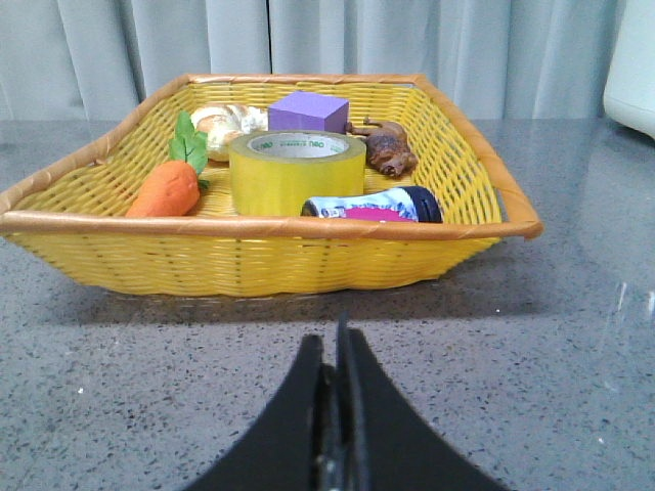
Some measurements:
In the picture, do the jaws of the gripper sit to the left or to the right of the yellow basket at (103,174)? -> Right.
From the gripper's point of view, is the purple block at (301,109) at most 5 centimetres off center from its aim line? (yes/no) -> Yes.
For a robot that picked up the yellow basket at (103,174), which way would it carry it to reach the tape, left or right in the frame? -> Right.
